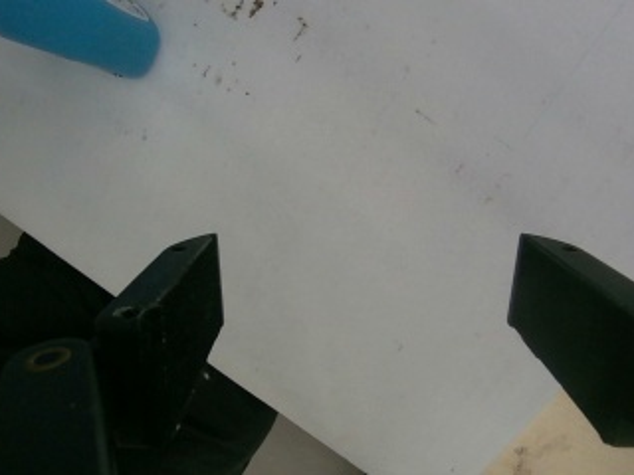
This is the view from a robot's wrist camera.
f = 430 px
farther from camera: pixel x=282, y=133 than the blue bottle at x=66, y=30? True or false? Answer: True
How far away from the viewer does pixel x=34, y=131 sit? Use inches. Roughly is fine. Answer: Roughly 13 in
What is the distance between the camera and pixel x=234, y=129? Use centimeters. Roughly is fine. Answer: Roughly 30 cm
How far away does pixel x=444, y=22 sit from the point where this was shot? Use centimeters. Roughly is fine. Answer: Roughly 26 cm
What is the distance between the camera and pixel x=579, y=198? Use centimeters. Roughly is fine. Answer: Roughly 26 cm
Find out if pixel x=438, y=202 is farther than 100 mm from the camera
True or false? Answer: True
